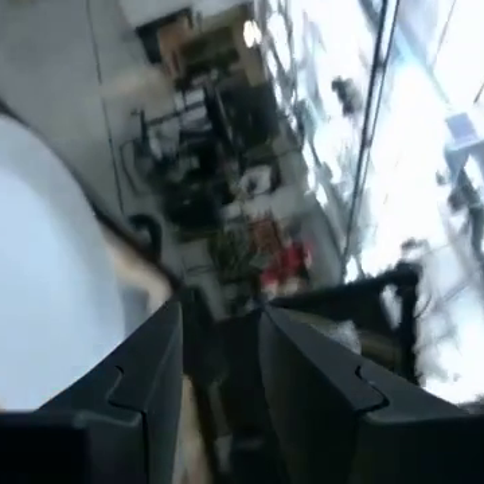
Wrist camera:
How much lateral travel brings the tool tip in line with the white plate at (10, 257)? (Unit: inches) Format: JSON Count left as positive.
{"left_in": 5.9}
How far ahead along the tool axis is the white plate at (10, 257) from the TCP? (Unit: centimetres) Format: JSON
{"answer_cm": 23.0}
